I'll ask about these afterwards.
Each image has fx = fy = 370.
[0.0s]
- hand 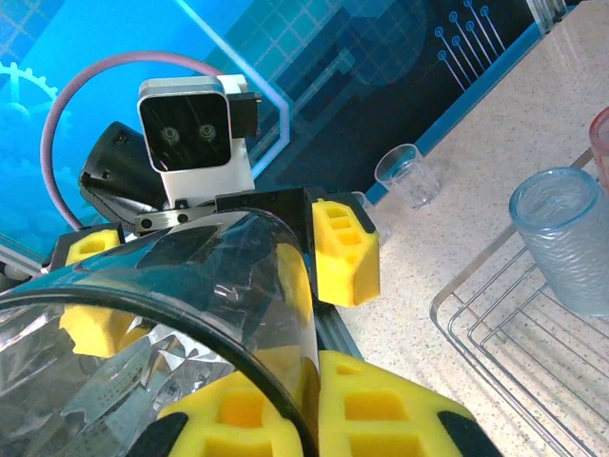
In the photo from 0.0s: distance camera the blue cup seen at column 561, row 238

0.295m

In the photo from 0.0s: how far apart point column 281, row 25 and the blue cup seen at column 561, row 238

0.549m

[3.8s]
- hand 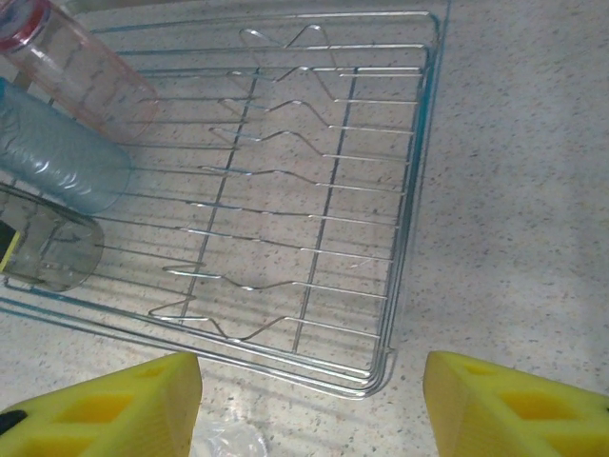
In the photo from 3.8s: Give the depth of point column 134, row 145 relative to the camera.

0.449m

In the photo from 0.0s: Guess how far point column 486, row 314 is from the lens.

0.458m

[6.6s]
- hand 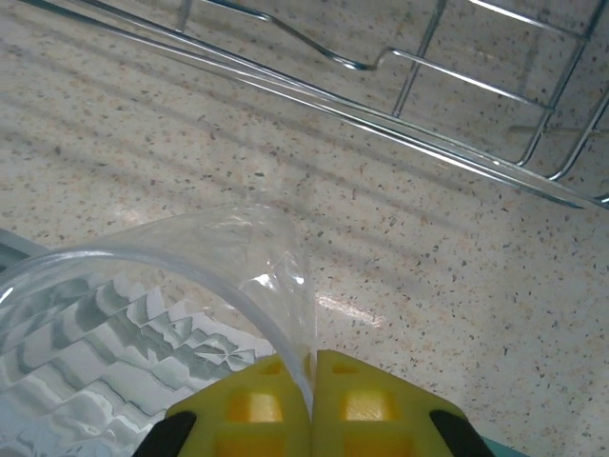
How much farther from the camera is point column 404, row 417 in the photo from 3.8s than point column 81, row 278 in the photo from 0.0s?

0.223m

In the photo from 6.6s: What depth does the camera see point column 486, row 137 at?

0.194m

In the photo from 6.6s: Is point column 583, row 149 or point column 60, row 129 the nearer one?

point column 583, row 149

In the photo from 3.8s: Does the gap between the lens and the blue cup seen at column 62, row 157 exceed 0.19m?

yep

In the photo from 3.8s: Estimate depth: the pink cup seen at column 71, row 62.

0.334m

